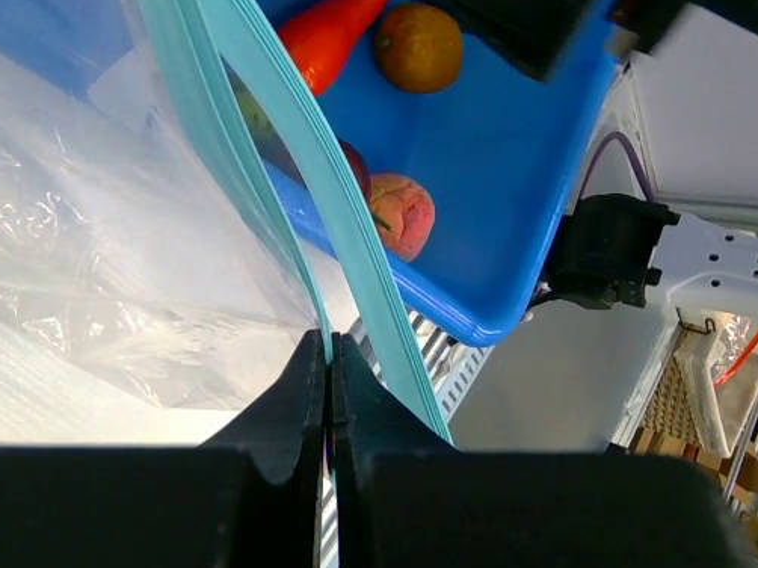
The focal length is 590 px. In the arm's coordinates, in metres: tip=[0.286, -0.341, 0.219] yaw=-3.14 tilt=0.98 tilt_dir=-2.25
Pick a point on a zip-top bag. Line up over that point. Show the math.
Zip-top bag: at (38, 203)
Spot straight below the gripper: (63, 254)
Gap right in the picture ≈ -0.010 m
Gap up in the picture ≈ 0.027 m
Picture right, in the arm's axes = (cos(yaw), sin(yaw)) = (cos(-3.14), sin(-3.14)) = (-1.000, -0.002)
Picture up, in the arm's axes = (-sin(yaw), cos(yaw)) = (0.002, -1.000)
Move = gap right × picture right + gap up × picture up = -0.010 × (-1.000, -0.002) + 0.027 × (0.002, -1.000) = (0.010, -0.027) m
Goal = tip + move = (0.286, -0.341) + (0.010, -0.027) = (0.296, -0.368) m
Distance to move = √(0.010² + (-0.027)²) = 0.029 m
Lined up already (within 0.02 m)? 0.029 ≥ 0.02, so no
